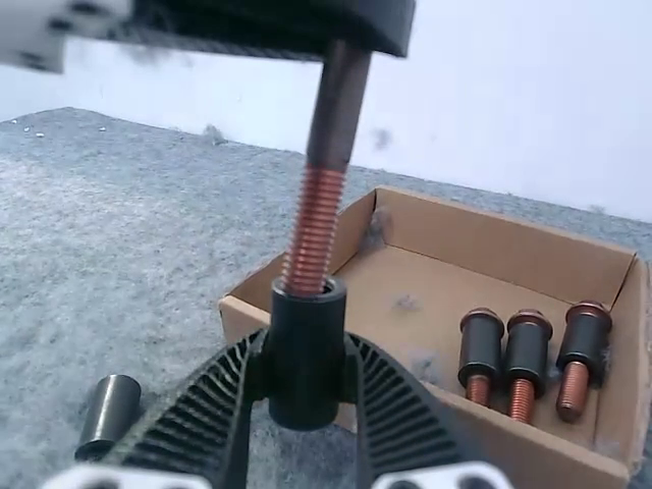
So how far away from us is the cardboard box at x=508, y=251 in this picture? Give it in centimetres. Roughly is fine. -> 27 centimetres from the camera.
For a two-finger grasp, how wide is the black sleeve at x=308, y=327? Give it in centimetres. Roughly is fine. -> Roughly 2 centimetres.
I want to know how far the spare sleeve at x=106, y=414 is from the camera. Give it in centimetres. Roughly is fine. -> Roughly 18 centimetres.
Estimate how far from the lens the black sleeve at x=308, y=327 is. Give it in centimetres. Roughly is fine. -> The depth is 11 centimetres.
